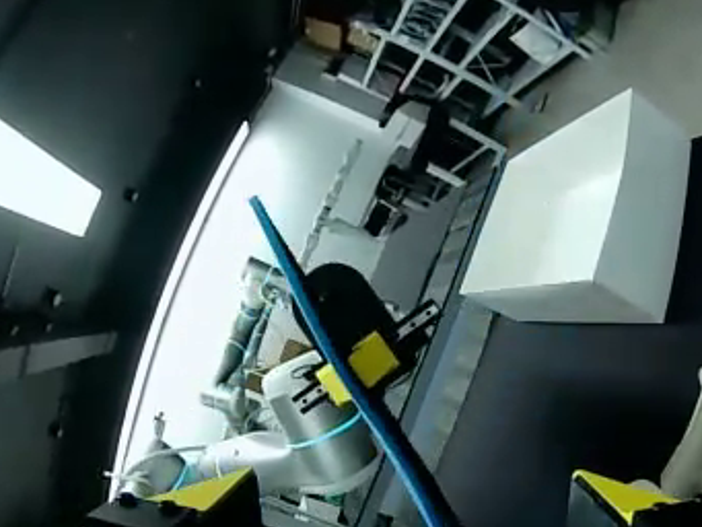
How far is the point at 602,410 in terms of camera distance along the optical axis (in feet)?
1.589

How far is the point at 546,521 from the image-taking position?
477 mm

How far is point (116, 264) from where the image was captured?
14.938 feet

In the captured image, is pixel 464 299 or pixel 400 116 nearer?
pixel 464 299

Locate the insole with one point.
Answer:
(367,423)

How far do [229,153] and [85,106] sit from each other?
6.557 ft

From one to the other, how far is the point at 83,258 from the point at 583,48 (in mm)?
4853

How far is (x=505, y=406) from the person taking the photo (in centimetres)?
71.7

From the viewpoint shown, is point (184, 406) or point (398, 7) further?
point (184, 406)

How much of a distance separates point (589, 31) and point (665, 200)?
113.47 inches

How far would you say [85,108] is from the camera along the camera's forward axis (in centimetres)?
288.9

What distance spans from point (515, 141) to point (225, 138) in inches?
127.01

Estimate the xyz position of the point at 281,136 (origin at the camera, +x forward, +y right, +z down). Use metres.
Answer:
(5.003, -0.860, -1.520)

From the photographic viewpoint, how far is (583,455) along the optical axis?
0.477m

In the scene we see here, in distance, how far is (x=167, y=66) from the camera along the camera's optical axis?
3863 mm

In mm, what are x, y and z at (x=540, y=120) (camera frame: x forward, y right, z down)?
(3198, 1506, -1229)

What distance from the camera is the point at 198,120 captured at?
4.791 metres

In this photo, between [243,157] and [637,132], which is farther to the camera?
[243,157]
